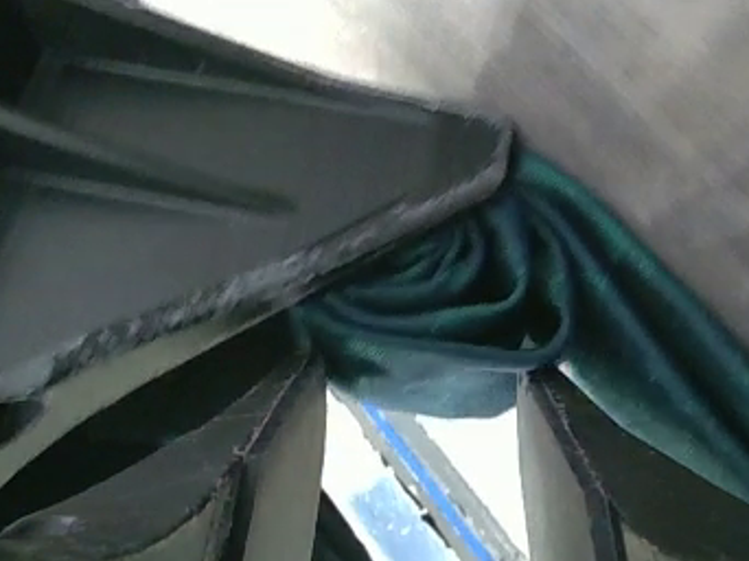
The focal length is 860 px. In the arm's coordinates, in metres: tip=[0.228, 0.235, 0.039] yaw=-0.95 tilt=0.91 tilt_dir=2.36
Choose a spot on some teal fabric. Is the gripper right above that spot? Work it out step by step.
Teal fabric: pixel (539, 281)
Where the gripper would land: (416, 374)
Error right in the image ≈ 0.006 m
Error up in the image ≈ 0.018 m
Image right, in the arm's axes = (cos(yaw), sin(yaw)) = (cos(-0.95), sin(-0.95)) = (0.582, -0.813)
Image up, in the arm's axes = (-sin(yaw), cos(yaw)) = (0.813, 0.582)
Move = error right × image right + error up × image up = 0.006 × (0.582, -0.813) + 0.018 × (0.813, 0.582) = (0.018, 0.006) m
Goal = tip + move = (0.228, 0.235) + (0.018, 0.006) = (0.246, 0.241) m
Length of the move = √(0.018² + 0.006²) = 0.019 m
Lined up (within 0.02 m)? 0.019 < 0.02, so yes
